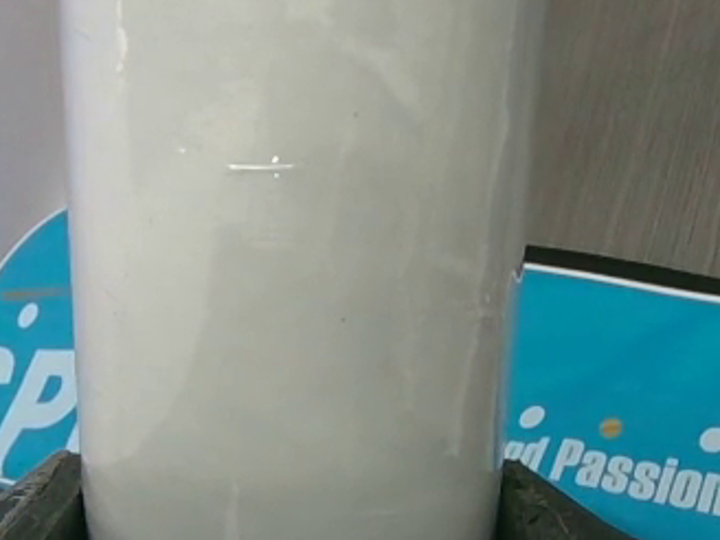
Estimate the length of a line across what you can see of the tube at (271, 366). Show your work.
Actual size ≈ 5.5 cm
Opposite edges: (77, 366), (503, 366)
Size in pixels = 503 − 77 = 426 px
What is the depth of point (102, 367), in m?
0.109
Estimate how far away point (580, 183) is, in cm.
43.5
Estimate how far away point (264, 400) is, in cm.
10.0
